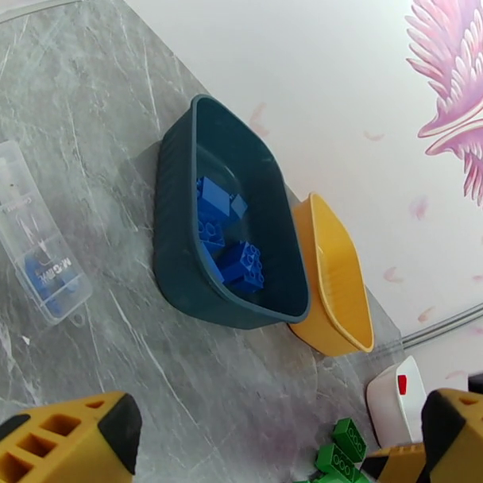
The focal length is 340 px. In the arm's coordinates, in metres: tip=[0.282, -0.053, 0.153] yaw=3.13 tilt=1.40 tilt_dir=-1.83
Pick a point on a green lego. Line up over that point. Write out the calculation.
Green lego: at (346, 434)
Where the gripper would land: (85, 429)
Error right in the image ~ 0.315 m
Error up in the image ~ 0.066 m
Image right, in the arm's axes = (cos(yaw), sin(yaw)) = (cos(3.13), sin(3.13)) = (-1.000, 0.012)
Image up, in the arm's axes = (-sin(yaw), cos(yaw)) = (-0.012, -1.000)
Move = error right * image right + error up * image up = 0.315 * (-1.000, 0.012) + 0.066 * (-0.012, -1.000) = (-0.316, -0.062) m
Target = tip + move = (0.282, -0.053) + (-0.316, -0.062) = (-0.034, -0.115) m
Length of the move = sqrt((-0.316)**2 + (-0.062)**2) = 0.322 m
Already lined up (within 0.02 m)? 0.322 >= 0.02, so no
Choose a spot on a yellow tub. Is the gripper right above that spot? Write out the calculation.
Yellow tub: at (337, 327)
Where the gripper would land: (85, 429)
Error right in the image ~ 0.227 m
Error up in the image ~ 0.175 m
Image right, in the arm's axes = (cos(yaw), sin(yaw)) = (cos(3.13), sin(3.13)) = (-1.000, 0.012)
Image up, in the arm's axes = (-sin(yaw), cos(yaw)) = (-0.012, -1.000)
Move = error right * image right + error up * image up = 0.227 * (-1.000, 0.012) + 0.175 * (-0.012, -1.000) = (-0.229, -0.172) m
Target = tip + move = (0.282, -0.053) + (-0.229, -0.172) = (0.053, -0.225) m
Length of the move = sqrt((-0.229)**2 + (-0.172)**2) = 0.286 m
Lined up (within 0.02 m)? 0.286 >= 0.02, so no
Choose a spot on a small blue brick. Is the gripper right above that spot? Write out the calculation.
Small blue brick: at (214, 200)
Where the gripper would land: (85, 429)
Error right in the image ~ 0.038 m
Error up in the image ~ 0.231 m
Image right, in the arm's axes = (cos(yaw), sin(yaw)) = (cos(3.13), sin(3.13)) = (-1.000, 0.012)
Image up, in the arm's axes = (-sin(yaw), cos(yaw)) = (-0.012, -1.000)
Move = error right * image right + error up * image up = 0.038 * (-1.000, 0.012) + 0.231 * (-0.012, -1.000) = (-0.041, -0.231) m
Target = tip + move = (0.282, -0.053) + (-0.041, -0.231) = (0.241, -0.284) m
Length of the move = sqrt((-0.041)**2 + (-0.231)**2) = 0.235 m
Lined up (within 0.02 m)? 0.235 >= 0.02, so no
